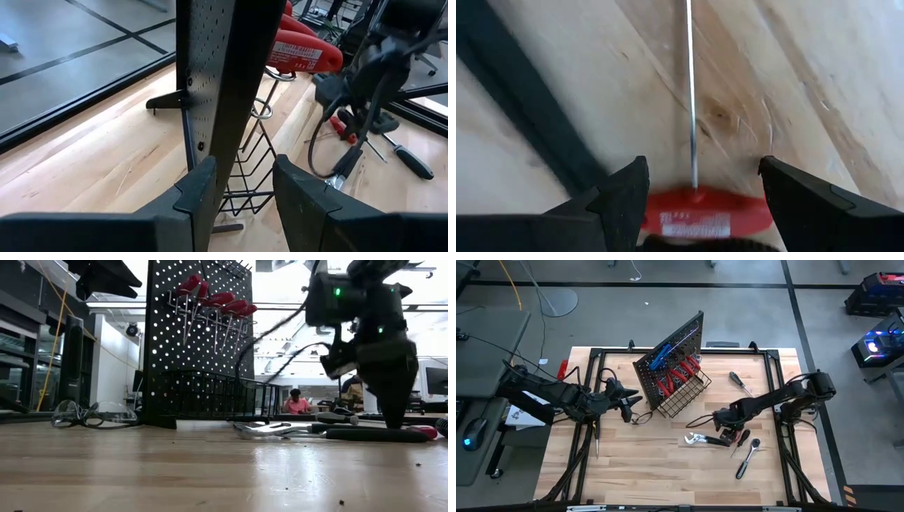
[request] How far would I have to move to get from the point at column 513, row 111 to the red handle at column 708, row 213 in a straight line? Give it in inches.
[reply] 4.5
[request] How far would I have to move to get from the point at column 556, row 51 to the point at column 493, row 180 in a straight line? Give it in inches.
[reply] 3.7
[request] How far would I have to move to get from the point at column 708, row 39 to the point at column 629, row 81 in a straight line? Give it in inches.
[reply] 1.5
[request] How far would I have to move to get from the point at column 540, row 167 to the point at column 893, row 79 in a straight line? Give it in inches.
[reply] 6.9
[request] The point at column 493, row 180 is how far from the camera? Give it in inches.
[reply] 5.3
[request] Between the point at column 556, row 51 and the point at column 540, row 167, which is further from where the shot was taken?
[reply] point at column 540, row 167
